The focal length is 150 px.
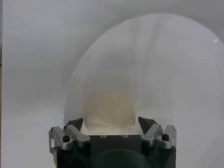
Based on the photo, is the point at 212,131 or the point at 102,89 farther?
the point at 212,131

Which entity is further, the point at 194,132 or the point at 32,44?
the point at 194,132

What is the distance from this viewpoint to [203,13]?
276 millimetres

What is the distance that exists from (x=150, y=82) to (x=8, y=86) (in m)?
0.222

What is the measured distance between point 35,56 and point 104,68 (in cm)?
10.5

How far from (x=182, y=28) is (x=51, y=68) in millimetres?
211

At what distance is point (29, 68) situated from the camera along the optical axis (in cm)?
21.8

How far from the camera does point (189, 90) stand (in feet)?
0.905

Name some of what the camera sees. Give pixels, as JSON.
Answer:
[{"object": "baozi", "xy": [109, 110]}]

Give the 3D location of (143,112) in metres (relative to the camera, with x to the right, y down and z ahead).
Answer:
(0.053, 0.048, 0.260)

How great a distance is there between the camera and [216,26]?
284mm

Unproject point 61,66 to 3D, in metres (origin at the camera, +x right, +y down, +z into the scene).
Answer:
(-0.077, -0.026, 0.228)

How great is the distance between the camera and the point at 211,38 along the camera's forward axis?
0.251 meters

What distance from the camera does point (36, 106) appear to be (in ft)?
0.733

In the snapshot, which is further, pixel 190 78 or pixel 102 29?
pixel 190 78

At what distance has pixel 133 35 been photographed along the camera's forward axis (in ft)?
0.744

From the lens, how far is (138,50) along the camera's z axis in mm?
241

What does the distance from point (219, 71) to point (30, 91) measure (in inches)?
12.35
